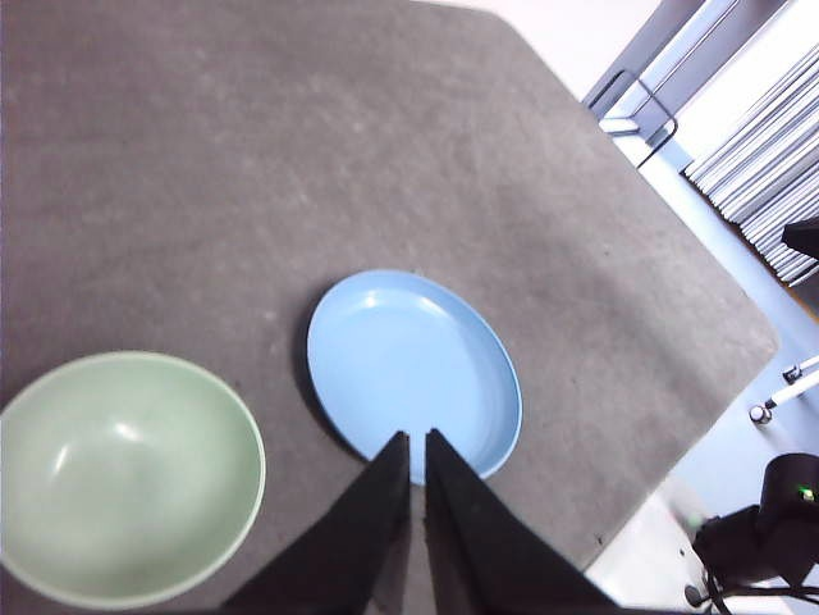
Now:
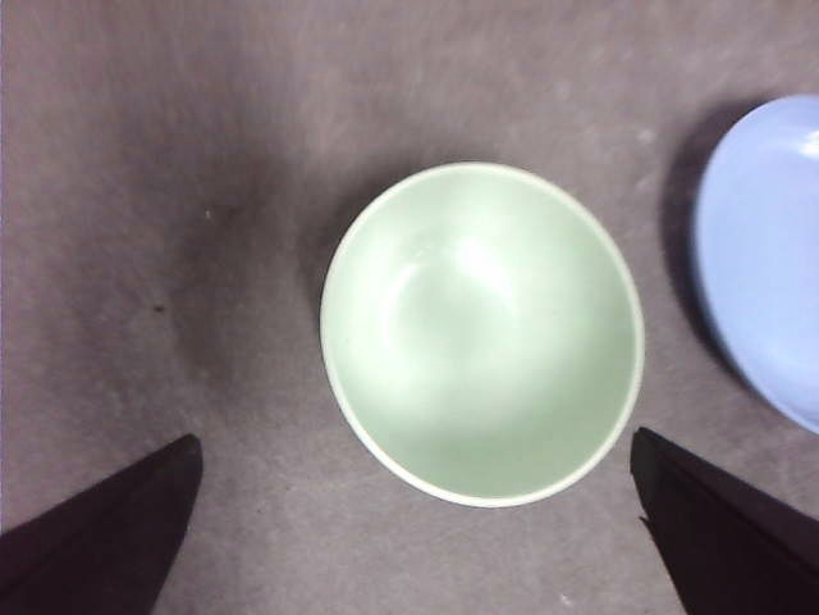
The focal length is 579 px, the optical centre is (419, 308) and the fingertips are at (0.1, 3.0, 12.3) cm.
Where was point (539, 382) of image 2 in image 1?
[201, 507]
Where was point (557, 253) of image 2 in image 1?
[196, 406]
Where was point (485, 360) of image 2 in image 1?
[155, 504]
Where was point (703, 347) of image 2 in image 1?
[344, 452]
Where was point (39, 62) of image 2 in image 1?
out of view
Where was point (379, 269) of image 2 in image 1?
[35, 456]
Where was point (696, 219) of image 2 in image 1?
[308, 365]
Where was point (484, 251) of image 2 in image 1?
[139, 423]
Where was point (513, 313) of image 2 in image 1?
[172, 462]
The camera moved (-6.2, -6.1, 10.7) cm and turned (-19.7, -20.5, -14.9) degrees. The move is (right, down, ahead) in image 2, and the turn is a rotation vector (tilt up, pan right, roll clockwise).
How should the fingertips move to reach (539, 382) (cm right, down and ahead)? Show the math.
Same point in image 1: (201, 507)
Lens distortion: small
Without the rotation = (201, 507) rotated by (19.7, 20.5, 14.9) degrees = (408, 265)
Parallax in x = 408 - 539 = -131 px
Pixels from centre = 408 - 419 = -11 px
Depth = (focal length × move right - pixels from centre × move ahead) / parallax = (579 × (-6.2) - (-11) × 10.7) / (-131) = (-3589.8 - (-117.7)) / (-131) = -3472.1 / (-131) = 26.5 cm
Right of the camera = (x - centre x) × depth / focal length = (539 - 419) × 26.5 / 579 = 5.5 cm
Down from the camera = (y - centre y) × depth / focal length = (382 - 308) × 26.5 / 579 = 3.4 cm
Offset = (right, down, depth) - fingertips = (5.5, 3.4, 26.5) - (0.1, 3.0, 12.3) = (5.4, 0.4, 14.2) cm
Is that point where the fingertips would close? no
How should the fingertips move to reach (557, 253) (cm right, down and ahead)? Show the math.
Same point in image 1: (196, 406)
Lens distortion: small
Without the rotation = (196, 406) rotated by (19.7, 20.5, 14.9) degrees = (421, 174)
Parallax in x = 421 - 557 = -136 px
Pixels from centre = 421 - 419 = 2 px
Depth = (focal length × move right - pixels from centre × move ahead) / parallax = (579 × (-6.2) - 2 × 10.7) / (-136) = (-3589.8 - 21.4) / (-136) = -3611.2 / (-136) = 26.6 cm
Right of the camera = (x - centre x) × depth / focal length = (557 - 419) × 26.6 / 579 = 6.3 cm
Down from the camera = (y - centre y) × depth / focal length = (253 - 308) × 26.6 / 579 = -2.5 cm
Offset = (right, down, depth) - fingertips = (6.3, -2.5, 26.6) - (0.1, 3.0, 12.3) = (6.2, -5.5, 14.3) cm
Is that point where the fingertips would close? no
